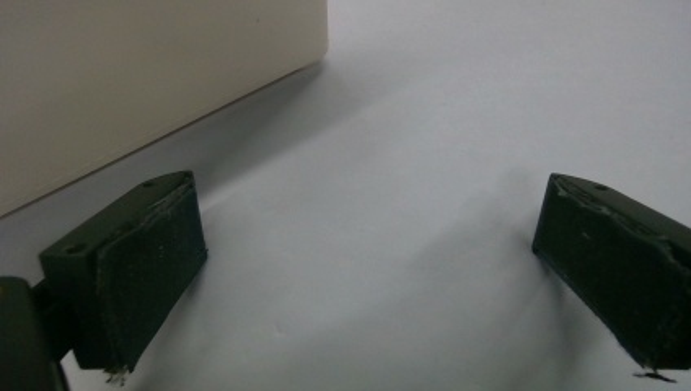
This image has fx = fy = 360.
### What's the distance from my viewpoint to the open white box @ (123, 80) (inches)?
3.3 inches

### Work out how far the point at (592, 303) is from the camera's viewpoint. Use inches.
2.8 inches

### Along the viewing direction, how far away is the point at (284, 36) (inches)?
4.0 inches

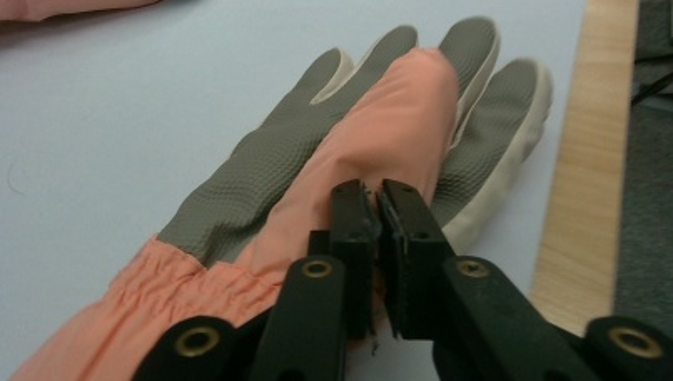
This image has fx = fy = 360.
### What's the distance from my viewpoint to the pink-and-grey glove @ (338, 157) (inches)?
4.4 inches

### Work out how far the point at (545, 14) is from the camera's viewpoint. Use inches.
9.1 inches

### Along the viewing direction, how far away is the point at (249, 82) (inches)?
8.3 inches

